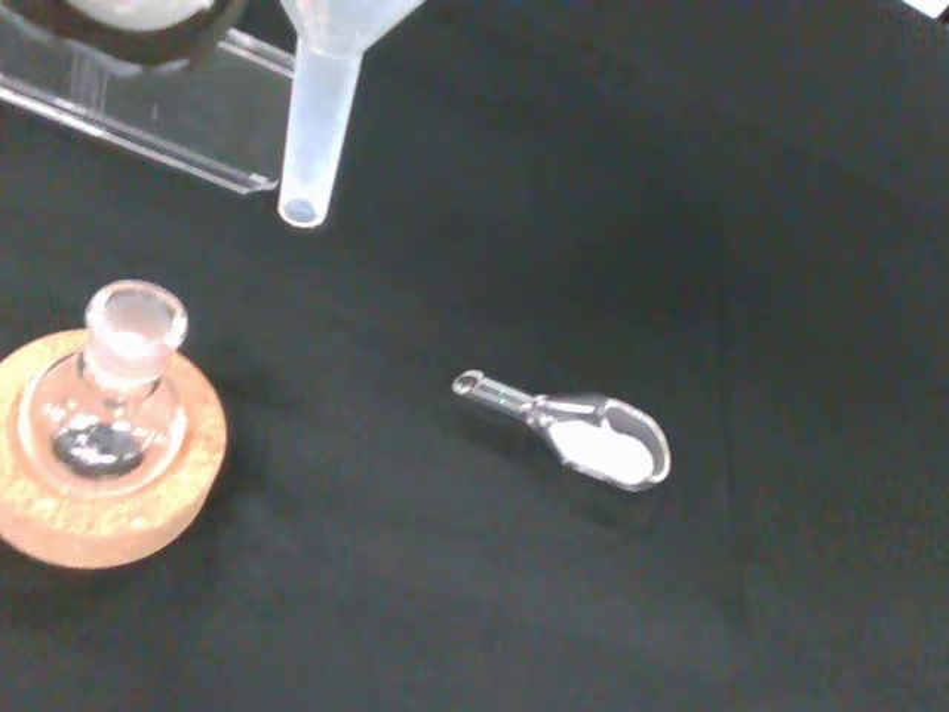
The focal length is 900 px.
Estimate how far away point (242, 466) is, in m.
0.350
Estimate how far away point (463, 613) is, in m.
0.356
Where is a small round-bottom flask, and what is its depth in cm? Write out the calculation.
Pixel: (100, 419)
Edge pixels: (66, 356), (181, 442)
Span in the image = sqrt((181 - 66)**2 + (442 - 356)**2) = 144 px
Physical span ~ 4.5 cm
Depth = focal length * physical span / span in the image = 900 * 4.5 / 144 = 28.1 cm
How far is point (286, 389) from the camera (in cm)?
37.6
